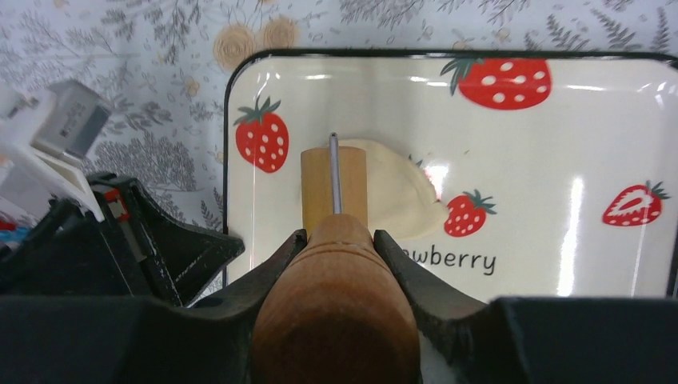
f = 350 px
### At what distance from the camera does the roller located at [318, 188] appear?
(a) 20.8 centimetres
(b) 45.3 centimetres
a

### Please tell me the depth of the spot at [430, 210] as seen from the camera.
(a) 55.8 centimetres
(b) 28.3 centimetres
b

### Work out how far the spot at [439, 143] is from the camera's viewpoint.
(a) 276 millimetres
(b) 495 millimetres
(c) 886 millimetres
a

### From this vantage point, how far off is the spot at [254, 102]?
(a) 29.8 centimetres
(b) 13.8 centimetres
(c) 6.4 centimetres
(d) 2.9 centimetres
a

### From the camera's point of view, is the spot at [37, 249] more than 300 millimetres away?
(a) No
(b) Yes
a

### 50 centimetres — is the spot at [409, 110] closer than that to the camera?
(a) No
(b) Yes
b

